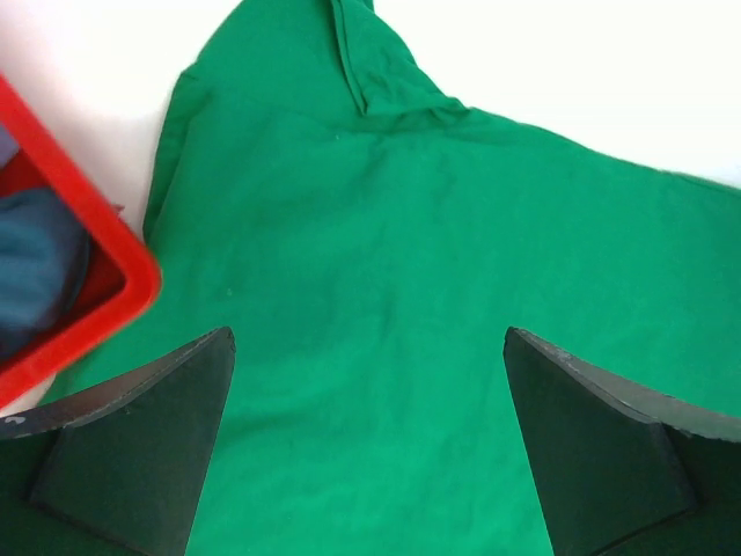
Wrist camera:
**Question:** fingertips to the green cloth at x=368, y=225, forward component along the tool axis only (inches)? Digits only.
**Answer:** 5.5

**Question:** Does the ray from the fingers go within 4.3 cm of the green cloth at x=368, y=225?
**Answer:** No

